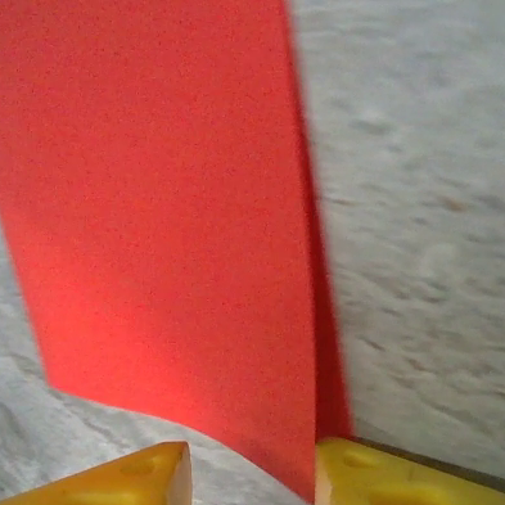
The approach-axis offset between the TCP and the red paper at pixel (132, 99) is 3.1 cm.
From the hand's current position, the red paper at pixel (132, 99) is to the left.
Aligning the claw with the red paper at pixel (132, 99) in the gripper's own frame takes 2.2 cm to the left and 6.1 cm up.
